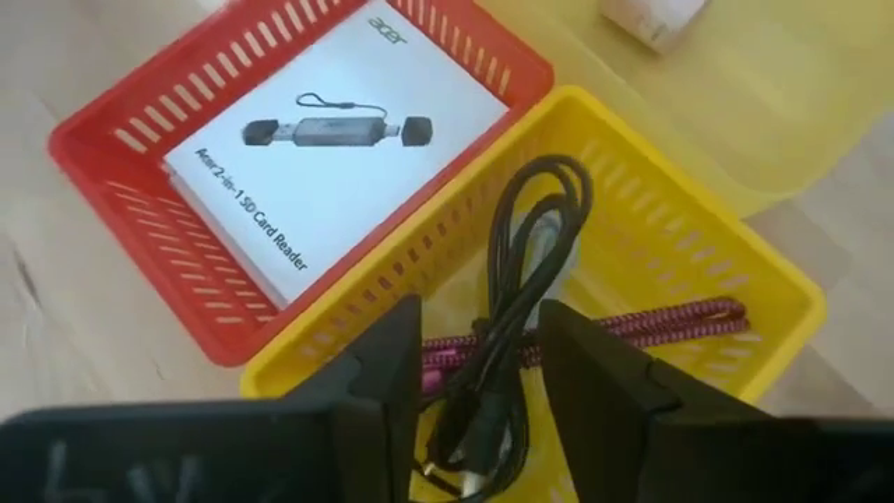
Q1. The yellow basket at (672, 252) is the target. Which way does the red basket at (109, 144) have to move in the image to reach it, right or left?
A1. right

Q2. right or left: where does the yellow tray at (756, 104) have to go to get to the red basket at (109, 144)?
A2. left

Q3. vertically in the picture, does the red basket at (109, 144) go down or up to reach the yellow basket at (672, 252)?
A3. down

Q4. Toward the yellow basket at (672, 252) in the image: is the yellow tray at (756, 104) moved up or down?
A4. down

